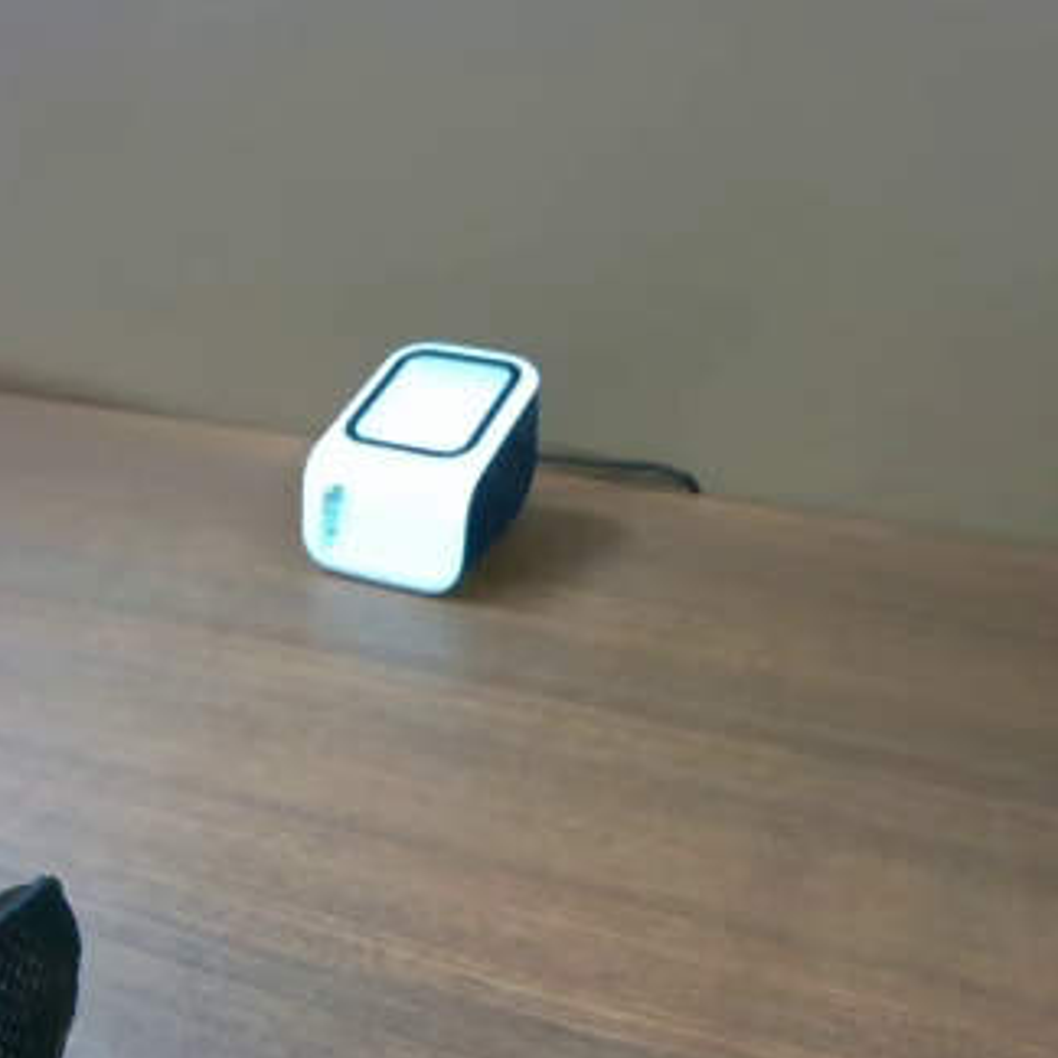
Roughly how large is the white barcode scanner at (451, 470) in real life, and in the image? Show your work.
Physical size ~ 10.6 cm
Endpoints: (321, 440), (528, 488)
Size in the image = sqrt((528 - 321)**2 + (488 - 440)**2) = 212 px
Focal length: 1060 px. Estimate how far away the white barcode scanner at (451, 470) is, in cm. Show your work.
Depth = focal length * physical size / size in the image = 1060 * 10.6 / 212 = 53.0 cm
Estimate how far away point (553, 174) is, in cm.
57.6
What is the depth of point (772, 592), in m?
0.53
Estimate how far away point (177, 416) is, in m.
0.72
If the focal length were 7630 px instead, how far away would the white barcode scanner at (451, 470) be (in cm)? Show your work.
Depth = focal length * physical size / size in the image = 7630 * 10.6 / 212 = 381.5 cm
